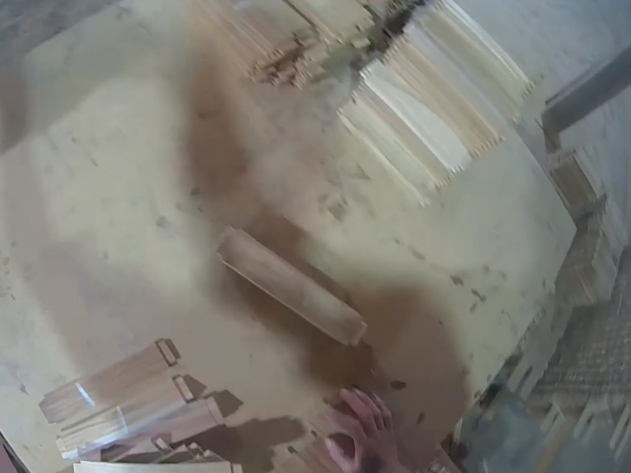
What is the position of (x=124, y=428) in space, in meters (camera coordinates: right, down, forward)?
(-0.258, 0.288, 0.418)

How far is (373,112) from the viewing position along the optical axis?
659mm

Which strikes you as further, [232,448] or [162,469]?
[232,448]

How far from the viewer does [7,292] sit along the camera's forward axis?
16.56 inches

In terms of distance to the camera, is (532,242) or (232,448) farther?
(532,242)

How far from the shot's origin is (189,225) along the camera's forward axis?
545 millimetres

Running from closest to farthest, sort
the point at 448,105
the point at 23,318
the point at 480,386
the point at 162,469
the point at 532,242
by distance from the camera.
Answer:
the point at 162,469
the point at 23,318
the point at 448,105
the point at 480,386
the point at 532,242

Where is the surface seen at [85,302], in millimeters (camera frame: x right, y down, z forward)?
(-340, 108, 462)

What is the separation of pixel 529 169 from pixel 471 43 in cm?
40.0

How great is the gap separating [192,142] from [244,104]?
0.120 m

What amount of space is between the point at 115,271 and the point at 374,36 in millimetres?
675

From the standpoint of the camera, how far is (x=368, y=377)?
1.849 ft

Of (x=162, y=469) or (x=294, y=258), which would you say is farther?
(x=294, y=258)

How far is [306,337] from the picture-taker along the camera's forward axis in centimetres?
55.4

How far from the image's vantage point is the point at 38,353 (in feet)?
1.360

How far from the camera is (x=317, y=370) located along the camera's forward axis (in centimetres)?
54.6

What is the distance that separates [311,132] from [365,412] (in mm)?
483

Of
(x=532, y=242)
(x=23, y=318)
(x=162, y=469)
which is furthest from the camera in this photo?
(x=532, y=242)

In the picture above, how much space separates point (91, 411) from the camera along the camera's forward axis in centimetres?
41.7

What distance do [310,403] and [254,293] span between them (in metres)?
0.198

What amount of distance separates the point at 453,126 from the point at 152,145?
0.525m

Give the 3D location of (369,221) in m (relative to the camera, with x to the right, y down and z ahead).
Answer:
(0.097, -0.026, 0.642)

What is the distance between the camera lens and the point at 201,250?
54.1 centimetres
